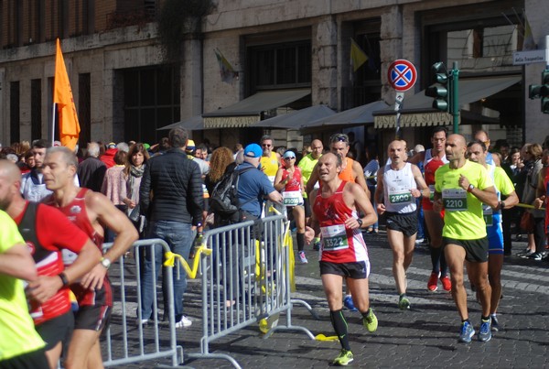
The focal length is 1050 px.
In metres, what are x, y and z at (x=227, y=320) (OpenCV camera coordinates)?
(-0.39, 1.12, 8.56)

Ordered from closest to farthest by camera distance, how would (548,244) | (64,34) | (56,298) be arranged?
(56,298), (548,244), (64,34)

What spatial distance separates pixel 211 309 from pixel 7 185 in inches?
131

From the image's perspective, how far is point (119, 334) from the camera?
7.99 m

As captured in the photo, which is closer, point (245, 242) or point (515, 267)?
point (245, 242)

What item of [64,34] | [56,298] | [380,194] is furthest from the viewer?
[64,34]

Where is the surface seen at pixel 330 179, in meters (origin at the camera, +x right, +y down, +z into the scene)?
(0.46, -0.04, 8.59)

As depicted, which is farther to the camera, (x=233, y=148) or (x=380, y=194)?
(x=233, y=148)

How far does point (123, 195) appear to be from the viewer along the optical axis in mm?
14258

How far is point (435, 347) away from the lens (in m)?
8.76

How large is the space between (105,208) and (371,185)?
48.6 ft

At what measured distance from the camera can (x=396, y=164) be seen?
11188 mm

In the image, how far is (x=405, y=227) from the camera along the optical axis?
35.9ft

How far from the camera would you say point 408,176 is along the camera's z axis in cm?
1109

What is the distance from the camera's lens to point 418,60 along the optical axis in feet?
78.0

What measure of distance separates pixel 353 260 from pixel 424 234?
9.00 m

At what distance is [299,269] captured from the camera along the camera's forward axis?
13945 millimetres

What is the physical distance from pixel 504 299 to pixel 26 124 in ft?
98.8

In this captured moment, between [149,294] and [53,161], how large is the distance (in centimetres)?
232

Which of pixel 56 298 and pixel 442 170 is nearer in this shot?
pixel 56 298

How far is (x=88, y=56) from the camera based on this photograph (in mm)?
34438

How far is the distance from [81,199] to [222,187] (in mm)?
4667

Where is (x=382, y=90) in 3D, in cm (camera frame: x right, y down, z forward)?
(250, -219, 2434)
